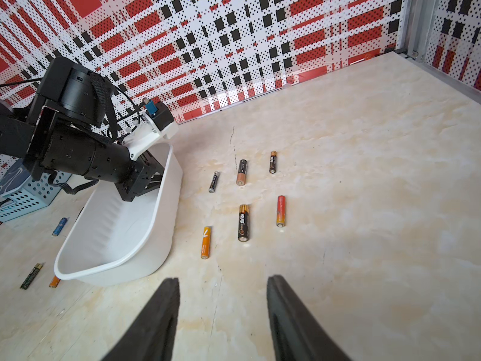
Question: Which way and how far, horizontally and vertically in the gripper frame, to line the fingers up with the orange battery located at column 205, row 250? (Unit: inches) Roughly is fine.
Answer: Shift 1 in left and 5 in down.

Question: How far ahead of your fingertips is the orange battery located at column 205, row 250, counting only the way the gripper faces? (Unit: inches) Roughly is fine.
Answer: Estimated 6 in.

